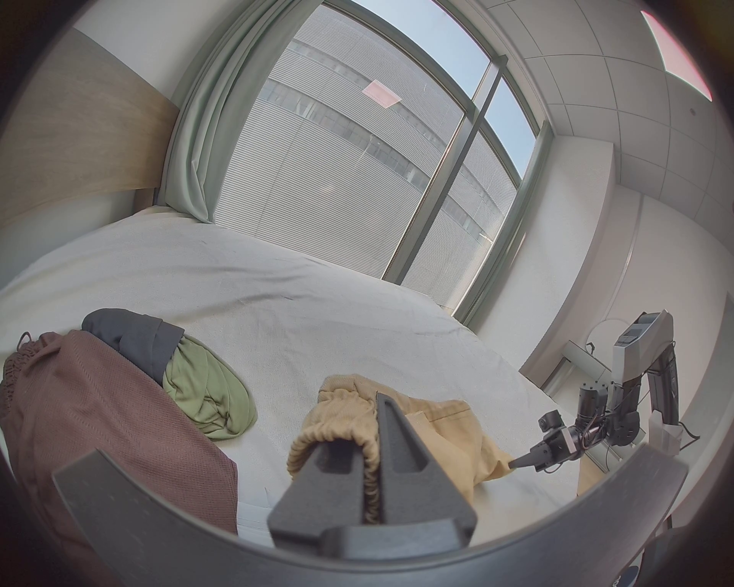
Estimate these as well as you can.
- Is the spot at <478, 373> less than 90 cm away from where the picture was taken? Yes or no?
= yes
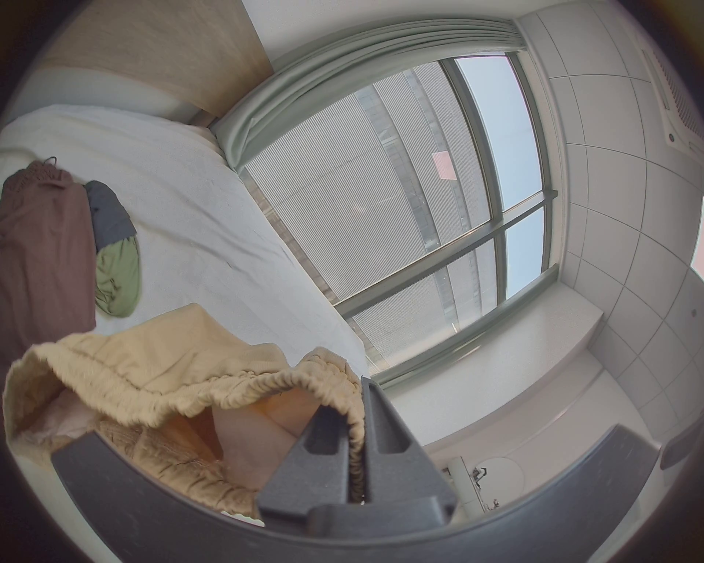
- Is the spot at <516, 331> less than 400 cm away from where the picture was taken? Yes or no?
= yes
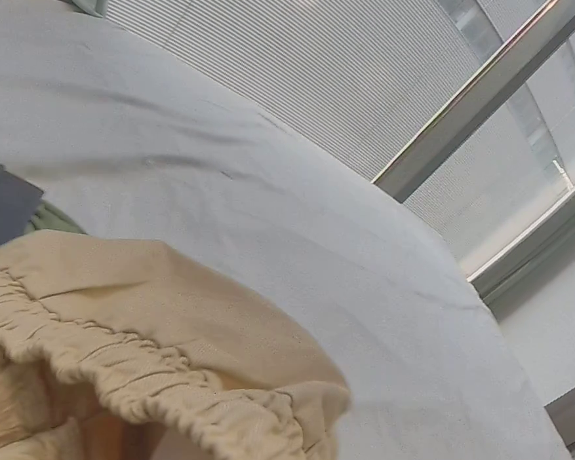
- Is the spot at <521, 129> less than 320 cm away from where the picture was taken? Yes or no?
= yes
